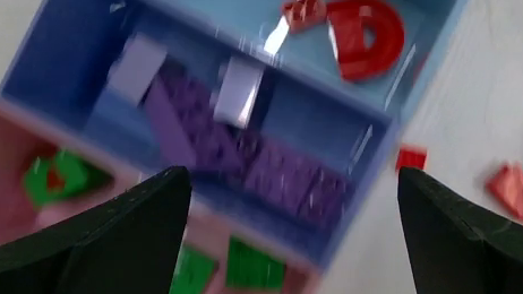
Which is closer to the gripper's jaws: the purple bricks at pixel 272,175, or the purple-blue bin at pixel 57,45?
That's the purple bricks.
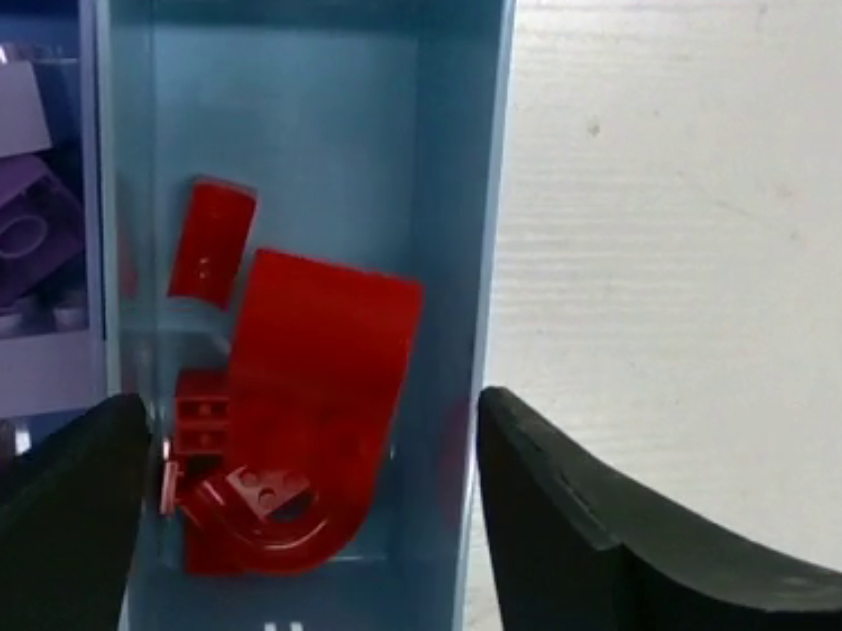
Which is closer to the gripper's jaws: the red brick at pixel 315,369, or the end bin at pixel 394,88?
That's the red brick.
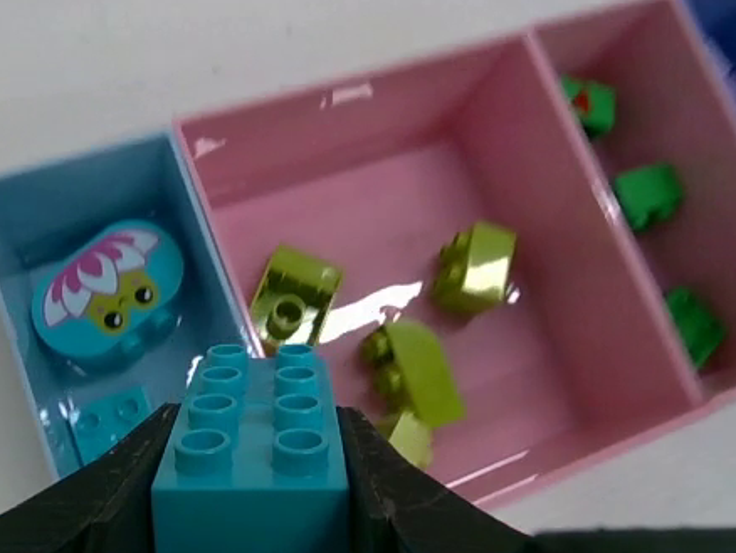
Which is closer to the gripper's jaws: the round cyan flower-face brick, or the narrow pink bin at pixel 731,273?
That's the round cyan flower-face brick.
